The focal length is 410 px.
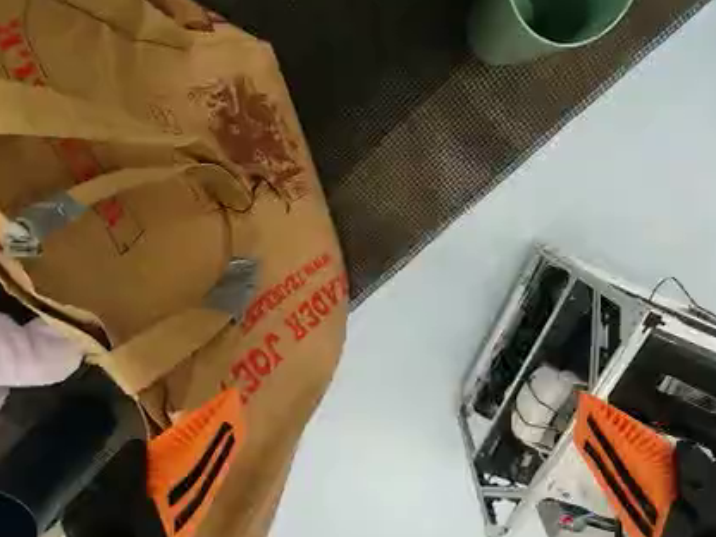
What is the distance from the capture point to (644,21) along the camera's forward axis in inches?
15.37

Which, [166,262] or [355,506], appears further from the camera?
[355,506]

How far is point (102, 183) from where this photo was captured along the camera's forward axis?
0.692 feet

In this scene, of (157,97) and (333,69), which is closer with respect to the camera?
(157,97)

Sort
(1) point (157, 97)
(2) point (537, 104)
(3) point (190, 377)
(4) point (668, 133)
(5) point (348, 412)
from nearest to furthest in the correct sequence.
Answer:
(3) point (190, 377), (1) point (157, 97), (2) point (537, 104), (4) point (668, 133), (5) point (348, 412)

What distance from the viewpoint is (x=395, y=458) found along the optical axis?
131.5 cm

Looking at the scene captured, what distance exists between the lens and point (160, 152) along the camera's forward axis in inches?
10.41

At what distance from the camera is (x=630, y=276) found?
1070 mm

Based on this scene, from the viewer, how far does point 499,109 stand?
1.406 feet

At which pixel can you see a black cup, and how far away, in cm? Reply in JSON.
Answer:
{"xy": [16, 496], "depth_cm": 39.9}

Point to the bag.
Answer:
[171, 178]

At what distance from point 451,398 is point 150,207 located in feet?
3.715

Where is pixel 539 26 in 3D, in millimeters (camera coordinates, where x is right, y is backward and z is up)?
(169, -385, 223)

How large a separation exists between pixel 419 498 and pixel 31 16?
151.4cm

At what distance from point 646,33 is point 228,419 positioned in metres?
0.503

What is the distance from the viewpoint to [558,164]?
101.2 centimetres

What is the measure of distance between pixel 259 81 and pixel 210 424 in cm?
33.0

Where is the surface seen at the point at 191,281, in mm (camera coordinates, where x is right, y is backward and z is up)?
(-107, -283, -10)

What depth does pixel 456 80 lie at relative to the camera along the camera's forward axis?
1.394 ft
